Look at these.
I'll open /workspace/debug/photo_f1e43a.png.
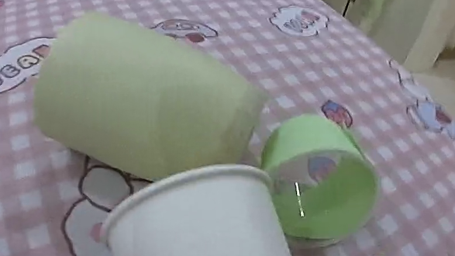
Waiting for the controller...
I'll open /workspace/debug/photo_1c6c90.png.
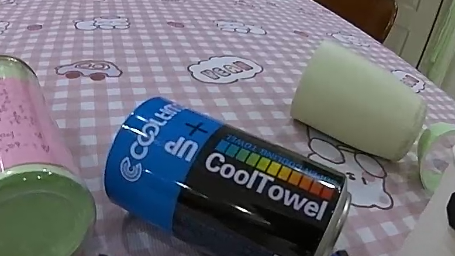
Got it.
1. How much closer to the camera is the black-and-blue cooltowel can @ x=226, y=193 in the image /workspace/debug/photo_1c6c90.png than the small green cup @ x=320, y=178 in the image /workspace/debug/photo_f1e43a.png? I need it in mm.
72 mm
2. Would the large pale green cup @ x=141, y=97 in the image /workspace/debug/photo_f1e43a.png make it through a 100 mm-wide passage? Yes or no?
Yes
